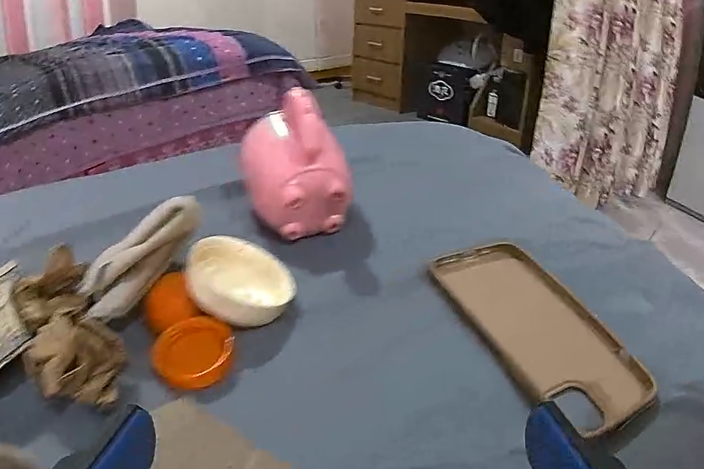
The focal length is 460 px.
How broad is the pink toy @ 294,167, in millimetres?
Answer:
Approximately 69 millimetres.
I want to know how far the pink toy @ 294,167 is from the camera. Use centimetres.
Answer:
Approximately 28.5 centimetres.
